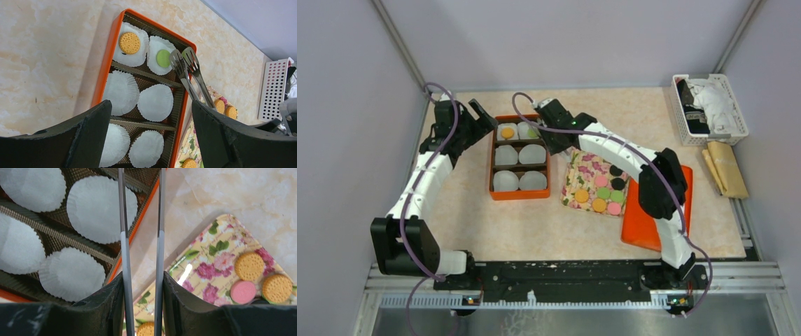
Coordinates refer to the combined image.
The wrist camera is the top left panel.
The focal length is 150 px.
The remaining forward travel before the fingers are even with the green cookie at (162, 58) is 21.3 cm.
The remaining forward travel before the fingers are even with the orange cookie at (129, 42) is 19.9 cm.
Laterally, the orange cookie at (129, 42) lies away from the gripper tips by 4.7 cm left.
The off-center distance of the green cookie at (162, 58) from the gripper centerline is 3.0 cm right.
